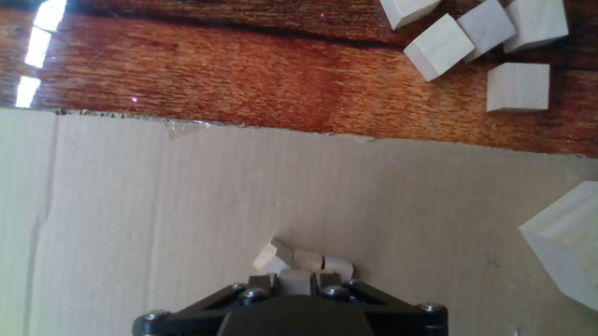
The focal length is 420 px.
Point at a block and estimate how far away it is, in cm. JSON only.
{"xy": [441, 47], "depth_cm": 28.6}
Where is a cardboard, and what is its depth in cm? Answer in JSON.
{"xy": [146, 209], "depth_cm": 31.3}
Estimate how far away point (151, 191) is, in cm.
31.3
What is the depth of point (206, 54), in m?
0.318
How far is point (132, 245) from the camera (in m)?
0.314
